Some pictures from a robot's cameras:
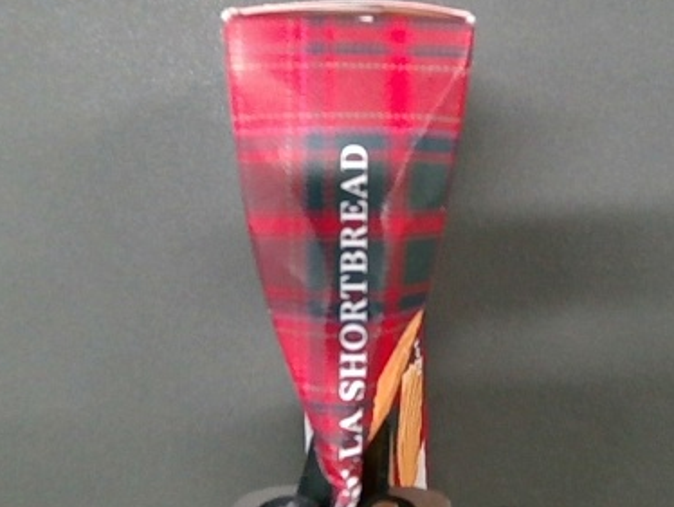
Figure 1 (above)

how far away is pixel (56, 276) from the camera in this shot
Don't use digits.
Twenty-three centimetres
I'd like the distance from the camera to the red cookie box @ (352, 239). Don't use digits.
Eleven centimetres
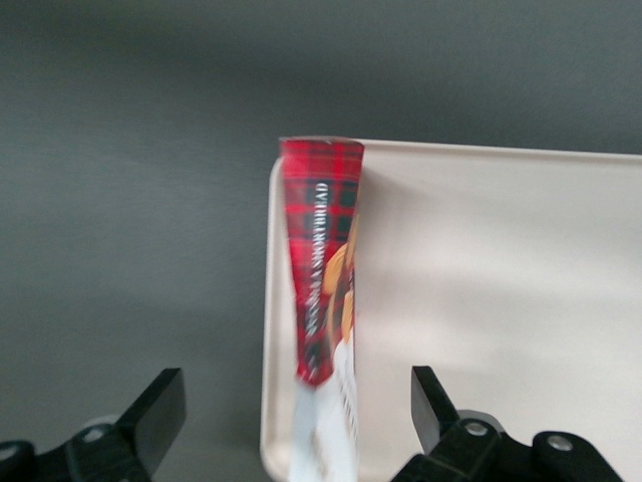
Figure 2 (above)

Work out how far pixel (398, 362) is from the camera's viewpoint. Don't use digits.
Thirty centimetres
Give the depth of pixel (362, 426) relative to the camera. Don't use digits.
Thirty centimetres
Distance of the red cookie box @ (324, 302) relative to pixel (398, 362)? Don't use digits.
Fourteen centimetres
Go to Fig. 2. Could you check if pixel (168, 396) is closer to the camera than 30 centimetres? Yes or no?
Yes
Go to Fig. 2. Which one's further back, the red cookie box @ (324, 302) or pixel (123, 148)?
Pixel (123, 148)
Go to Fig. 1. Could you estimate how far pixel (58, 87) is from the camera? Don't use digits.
Twenty-two centimetres
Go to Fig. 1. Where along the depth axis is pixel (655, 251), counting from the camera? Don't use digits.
Twenty-two centimetres
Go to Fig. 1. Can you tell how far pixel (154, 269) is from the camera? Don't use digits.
Twenty-three centimetres
